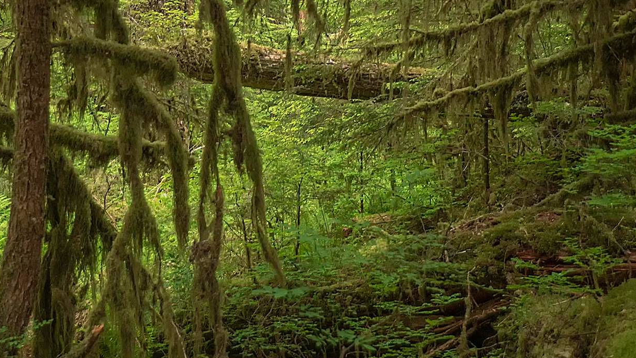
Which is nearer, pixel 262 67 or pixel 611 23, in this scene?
pixel 611 23

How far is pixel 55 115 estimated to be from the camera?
5.69 metres

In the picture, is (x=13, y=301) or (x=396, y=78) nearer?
(x=13, y=301)

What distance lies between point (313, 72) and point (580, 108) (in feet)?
10.1

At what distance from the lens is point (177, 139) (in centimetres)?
346

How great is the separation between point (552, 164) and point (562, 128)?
3.08 ft

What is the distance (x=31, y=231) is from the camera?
3.13 m

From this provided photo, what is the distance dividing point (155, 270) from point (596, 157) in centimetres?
300

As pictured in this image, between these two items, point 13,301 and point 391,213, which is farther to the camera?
point 391,213

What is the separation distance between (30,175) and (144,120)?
64cm

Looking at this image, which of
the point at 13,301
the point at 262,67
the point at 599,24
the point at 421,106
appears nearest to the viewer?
the point at 13,301

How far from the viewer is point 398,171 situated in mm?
7774

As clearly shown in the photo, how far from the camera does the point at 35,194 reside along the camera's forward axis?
3.13 m

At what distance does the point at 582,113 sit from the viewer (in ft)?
19.4

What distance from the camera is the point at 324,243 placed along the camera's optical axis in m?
6.17

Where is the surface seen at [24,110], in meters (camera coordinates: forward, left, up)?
(3.11, 1.39, 0.32)

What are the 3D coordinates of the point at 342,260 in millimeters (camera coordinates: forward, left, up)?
(5471, -194, -650)

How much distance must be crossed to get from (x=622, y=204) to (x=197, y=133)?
4.98m

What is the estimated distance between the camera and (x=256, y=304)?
17.9 ft

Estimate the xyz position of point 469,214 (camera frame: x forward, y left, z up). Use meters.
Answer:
(6.91, -1.53, -0.35)

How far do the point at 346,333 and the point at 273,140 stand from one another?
12.9 feet

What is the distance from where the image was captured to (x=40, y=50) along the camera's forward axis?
3.11m

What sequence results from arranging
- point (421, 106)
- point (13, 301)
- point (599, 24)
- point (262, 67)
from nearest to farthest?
point (13, 301)
point (599, 24)
point (421, 106)
point (262, 67)
